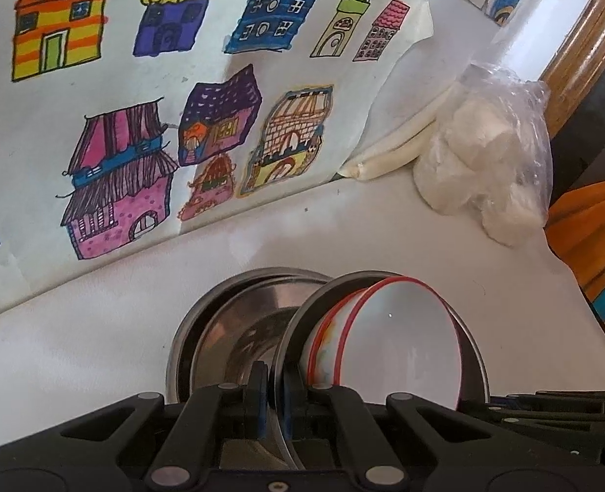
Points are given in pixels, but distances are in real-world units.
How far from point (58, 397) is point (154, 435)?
14.4 cm

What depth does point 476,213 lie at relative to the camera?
453 mm

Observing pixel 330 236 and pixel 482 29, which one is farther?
pixel 482 29

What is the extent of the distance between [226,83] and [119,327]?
0.163 meters

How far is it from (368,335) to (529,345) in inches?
12.20

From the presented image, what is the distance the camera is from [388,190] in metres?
0.410

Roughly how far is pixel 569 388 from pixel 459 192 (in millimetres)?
284

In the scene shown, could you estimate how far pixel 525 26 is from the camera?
43.3cm

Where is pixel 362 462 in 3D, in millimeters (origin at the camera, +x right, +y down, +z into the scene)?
(12, 40, 60)

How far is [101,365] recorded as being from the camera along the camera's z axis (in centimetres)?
18.9

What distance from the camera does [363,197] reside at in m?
0.382

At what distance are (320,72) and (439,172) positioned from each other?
212mm

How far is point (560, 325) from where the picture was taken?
406 millimetres

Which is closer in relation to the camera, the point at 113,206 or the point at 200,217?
the point at 113,206

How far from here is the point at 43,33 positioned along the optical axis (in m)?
0.098

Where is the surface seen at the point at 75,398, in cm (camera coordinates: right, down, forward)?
(-13.3, 8.7, 17.0)

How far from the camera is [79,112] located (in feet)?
0.463

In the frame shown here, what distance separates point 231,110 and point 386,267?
20.1 centimetres

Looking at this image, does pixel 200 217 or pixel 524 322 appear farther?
pixel 524 322

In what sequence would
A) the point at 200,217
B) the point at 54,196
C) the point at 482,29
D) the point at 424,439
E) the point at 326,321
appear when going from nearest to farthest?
the point at 424,439
the point at 326,321
the point at 54,196
the point at 200,217
the point at 482,29

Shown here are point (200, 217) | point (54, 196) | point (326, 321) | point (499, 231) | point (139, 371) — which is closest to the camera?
point (326, 321)

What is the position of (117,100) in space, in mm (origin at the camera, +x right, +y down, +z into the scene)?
(-88, -74, 153)

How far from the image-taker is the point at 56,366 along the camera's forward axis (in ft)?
0.573
